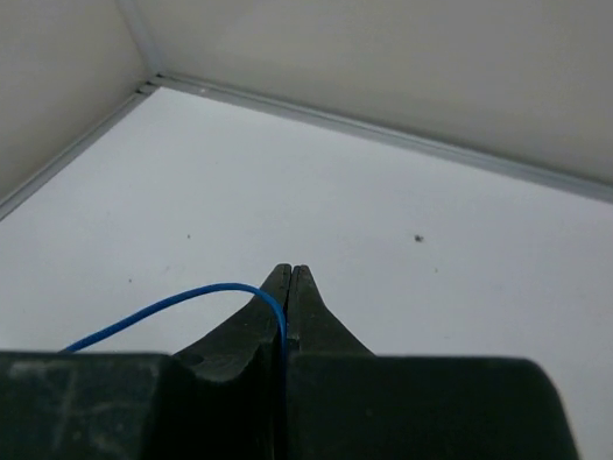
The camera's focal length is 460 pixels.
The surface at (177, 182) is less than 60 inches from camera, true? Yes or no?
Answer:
Yes.
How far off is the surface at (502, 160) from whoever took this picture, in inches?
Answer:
Around 24.5 inches.
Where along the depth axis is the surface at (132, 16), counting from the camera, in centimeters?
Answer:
The camera is 83.6 centimeters from the surface at (132, 16).
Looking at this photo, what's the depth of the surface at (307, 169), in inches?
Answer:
Approximately 26.1 inches.
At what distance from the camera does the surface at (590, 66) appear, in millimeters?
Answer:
Roughly 484 millimeters.
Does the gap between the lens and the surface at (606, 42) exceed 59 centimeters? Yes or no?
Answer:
No.
